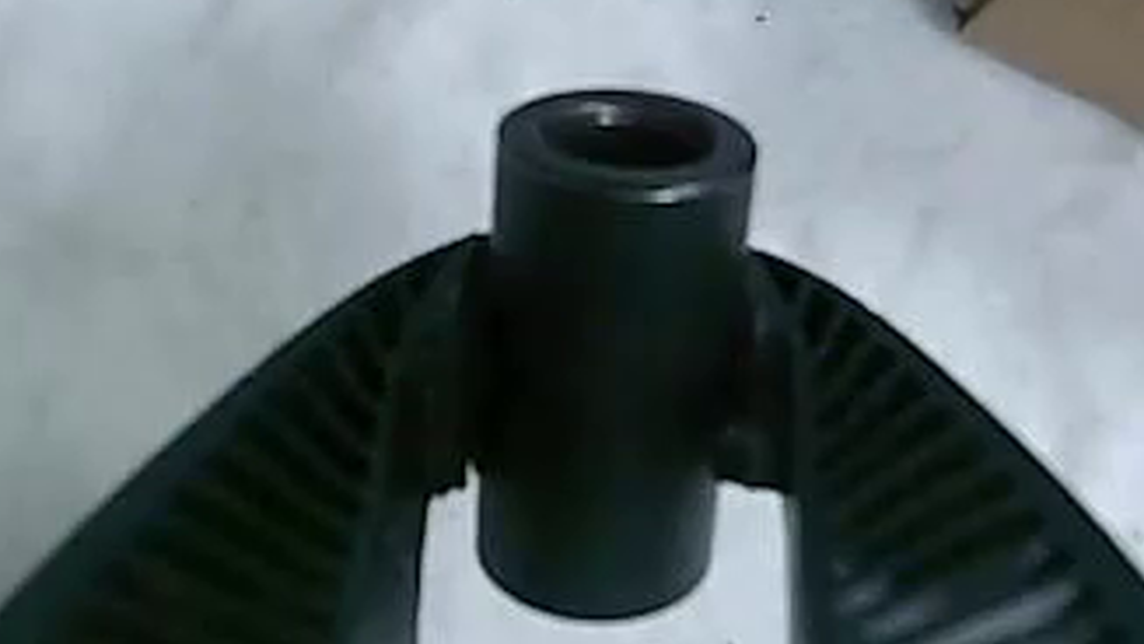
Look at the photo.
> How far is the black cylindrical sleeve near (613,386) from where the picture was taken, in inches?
4.7 in.
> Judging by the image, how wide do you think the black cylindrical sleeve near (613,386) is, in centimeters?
2.2 cm.
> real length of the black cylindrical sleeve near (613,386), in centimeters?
4.2 cm.
